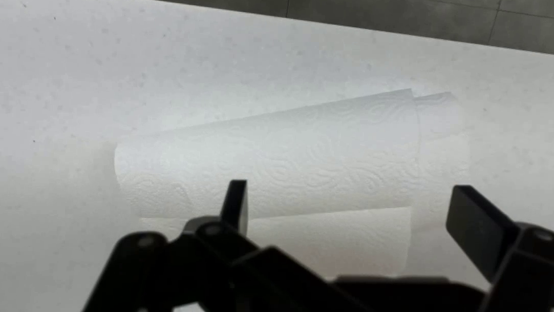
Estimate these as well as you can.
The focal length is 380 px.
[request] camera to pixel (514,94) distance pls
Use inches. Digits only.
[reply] 11.9
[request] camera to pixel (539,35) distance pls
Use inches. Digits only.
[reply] 45.0
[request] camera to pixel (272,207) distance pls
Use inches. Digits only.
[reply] 13.3
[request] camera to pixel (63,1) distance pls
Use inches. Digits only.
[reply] 11.6
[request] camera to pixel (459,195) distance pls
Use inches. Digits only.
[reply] 5.9
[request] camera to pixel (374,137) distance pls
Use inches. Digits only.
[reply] 12.4
